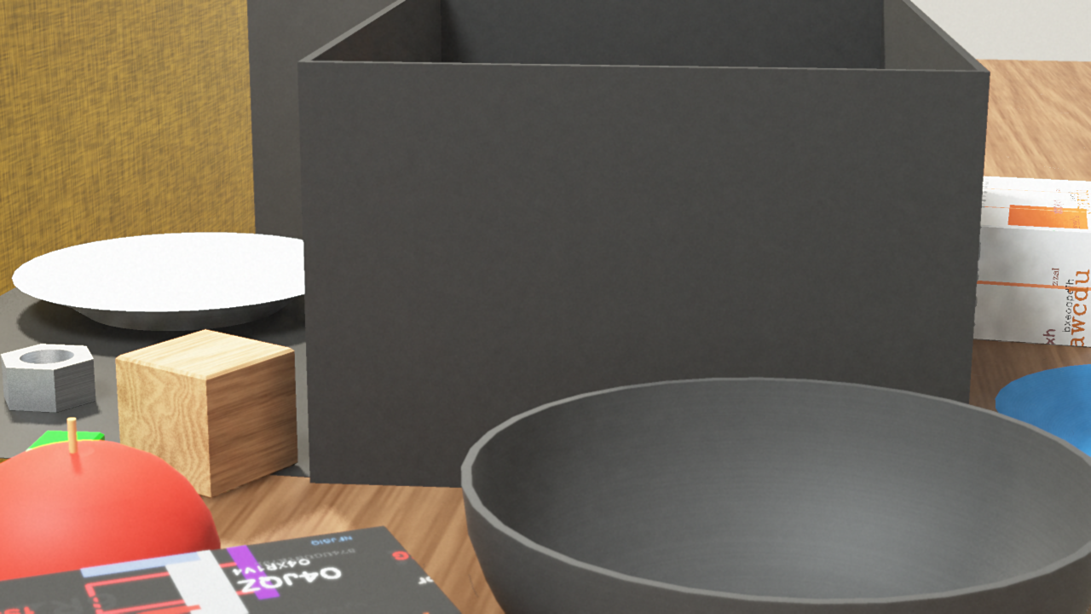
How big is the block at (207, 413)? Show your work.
Actual size ≈ 7.1 cm
Edges: (118, 417), (296, 411)
Size in the image = √((296 − 118)² + (417 − 411)²) = 178 px
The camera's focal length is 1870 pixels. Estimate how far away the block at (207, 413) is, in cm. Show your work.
Depth = focal length × actual size ÷ size in the image = 1870 × 7.1 ÷ 178 = 74.6 cm
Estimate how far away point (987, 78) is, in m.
0.694
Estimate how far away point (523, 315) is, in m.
0.732
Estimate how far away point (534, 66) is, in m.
0.707
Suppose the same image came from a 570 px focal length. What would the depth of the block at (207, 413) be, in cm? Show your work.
Depth = focal length × actual size ÷ size in the image = 570 × 7.1 ÷ 178 = 22.7 cm
